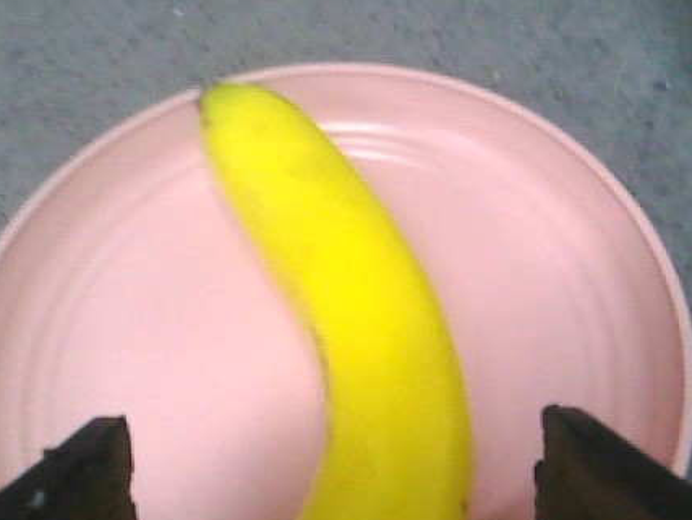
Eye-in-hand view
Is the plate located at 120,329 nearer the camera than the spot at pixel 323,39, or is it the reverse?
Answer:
The plate located at 120,329
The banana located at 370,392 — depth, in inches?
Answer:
7.2 in
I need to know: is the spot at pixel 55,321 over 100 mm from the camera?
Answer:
Yes
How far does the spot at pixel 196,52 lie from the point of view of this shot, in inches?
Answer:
12.3 in
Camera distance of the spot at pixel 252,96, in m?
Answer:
0.236 m
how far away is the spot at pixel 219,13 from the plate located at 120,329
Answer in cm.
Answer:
14.6 cm
